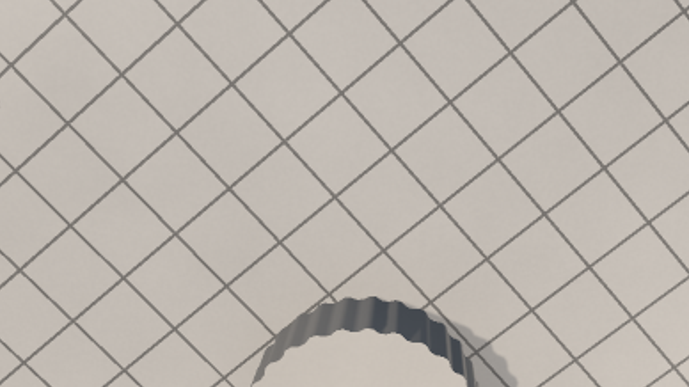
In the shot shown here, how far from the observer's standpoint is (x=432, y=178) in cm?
15.2

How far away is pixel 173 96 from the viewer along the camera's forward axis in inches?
5.95

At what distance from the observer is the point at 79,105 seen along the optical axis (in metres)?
0.153

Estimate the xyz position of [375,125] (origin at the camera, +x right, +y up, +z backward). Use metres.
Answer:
(0.006, 0.013, -0.149)

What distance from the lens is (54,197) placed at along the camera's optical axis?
0.522 ft

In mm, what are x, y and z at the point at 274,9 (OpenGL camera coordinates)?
(-12, 32, -145)

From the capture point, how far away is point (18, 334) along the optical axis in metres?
0.168

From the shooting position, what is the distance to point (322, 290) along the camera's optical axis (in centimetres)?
16.0

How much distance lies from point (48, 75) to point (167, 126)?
23 millimetres

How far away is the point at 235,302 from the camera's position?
0.162 metres

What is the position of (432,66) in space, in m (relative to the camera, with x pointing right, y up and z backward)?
(0.016, 0.023, -0.145)

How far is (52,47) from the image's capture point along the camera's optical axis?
15.0 centimetres

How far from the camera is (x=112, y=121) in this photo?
0.154 metres
